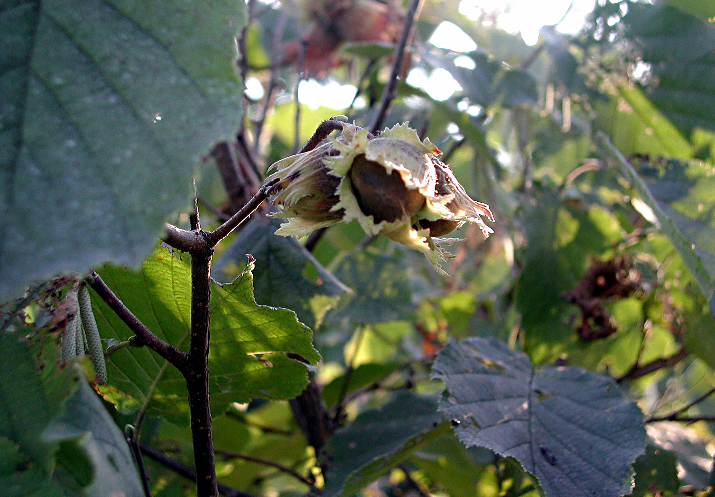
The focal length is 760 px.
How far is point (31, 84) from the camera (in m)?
0.15
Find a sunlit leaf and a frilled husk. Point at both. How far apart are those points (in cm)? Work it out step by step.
Sunlit leaf: pixel (229, 342), depth ~ 20.8 cm
Frilled husk: pixel (378, 192), depth ~ 17.2 cm
Gap in the image plane ~ 5.5 cm
Depth gap = 20.8 - 17.2 = 3.6 cm
Straight-line distance = sqrt(gap in the image plane**2 + depth gap**2) = sqrt(5.5**2 + 3.6**2) = 6.6 cm
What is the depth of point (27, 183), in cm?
14.5
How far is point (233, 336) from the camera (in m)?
0.21
